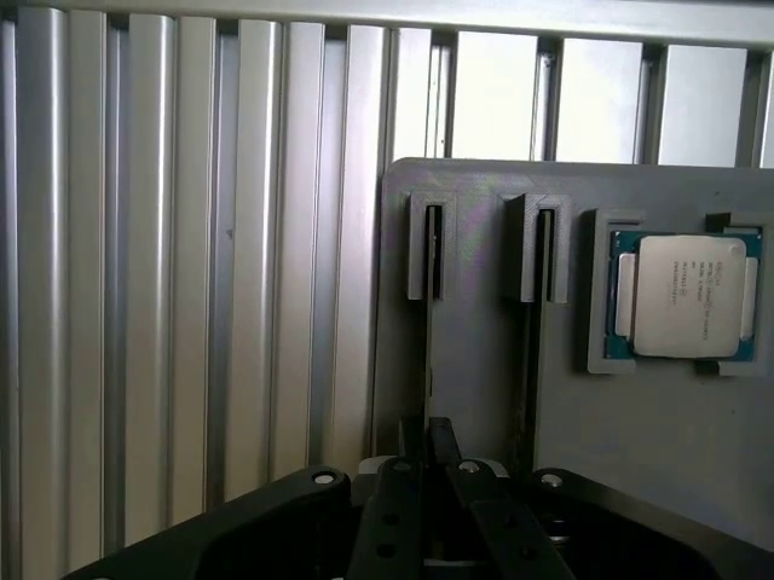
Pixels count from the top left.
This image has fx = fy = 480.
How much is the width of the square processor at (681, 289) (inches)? I'd say 2.0 inches.
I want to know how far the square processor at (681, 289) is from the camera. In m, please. It's 0.161 metres away.
